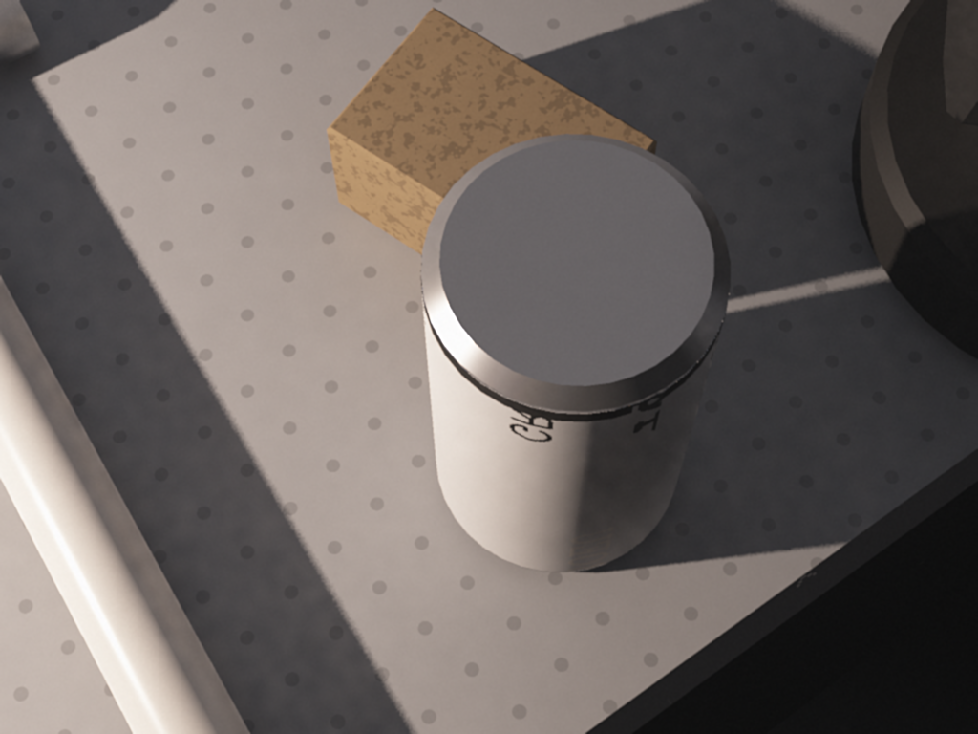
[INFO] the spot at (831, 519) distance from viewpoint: 47.0 cm
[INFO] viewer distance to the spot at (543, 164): 37.4 cm
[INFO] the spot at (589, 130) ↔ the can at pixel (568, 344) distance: 12.8 cm
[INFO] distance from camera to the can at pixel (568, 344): 35.7 cm
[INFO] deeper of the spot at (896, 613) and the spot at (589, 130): The spot at (589, 130)
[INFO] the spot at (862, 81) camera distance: 52.6 cm
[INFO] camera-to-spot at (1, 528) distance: 46.9 cm
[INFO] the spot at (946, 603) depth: 44.3 cm
